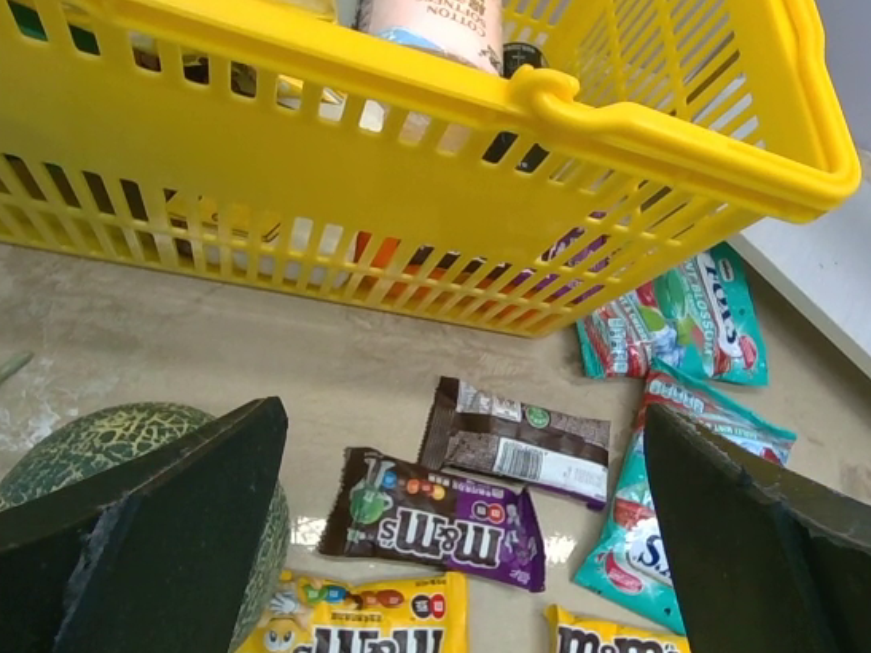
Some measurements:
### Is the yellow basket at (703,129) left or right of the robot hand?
right

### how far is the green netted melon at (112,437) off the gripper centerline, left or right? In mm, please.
left by 134 millimetres

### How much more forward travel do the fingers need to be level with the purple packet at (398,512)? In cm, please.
roughly 6.8 centimetres

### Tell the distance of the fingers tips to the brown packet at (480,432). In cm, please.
roughly 24.5 centimetres

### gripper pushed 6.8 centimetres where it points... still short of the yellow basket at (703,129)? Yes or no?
yes

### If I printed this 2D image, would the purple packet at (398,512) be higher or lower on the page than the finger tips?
lower

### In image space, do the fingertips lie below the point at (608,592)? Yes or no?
no

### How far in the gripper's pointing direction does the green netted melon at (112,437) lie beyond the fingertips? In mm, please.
roughly 38 millimetres

